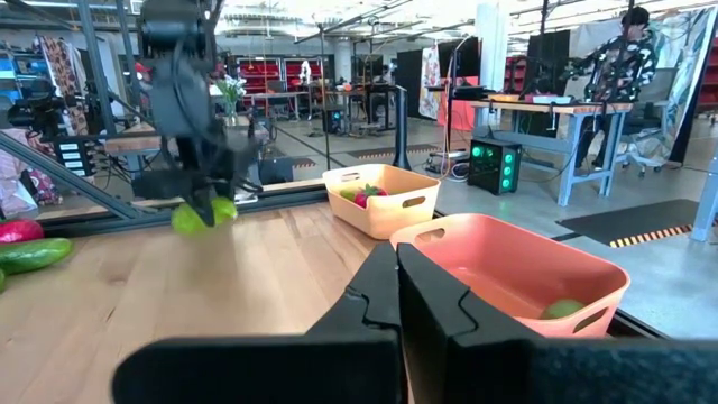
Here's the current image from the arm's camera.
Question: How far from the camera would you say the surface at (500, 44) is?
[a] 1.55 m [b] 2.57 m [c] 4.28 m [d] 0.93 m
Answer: c

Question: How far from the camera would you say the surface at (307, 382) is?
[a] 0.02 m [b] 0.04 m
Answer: b

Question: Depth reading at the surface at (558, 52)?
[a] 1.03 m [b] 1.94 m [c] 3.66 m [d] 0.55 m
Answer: c

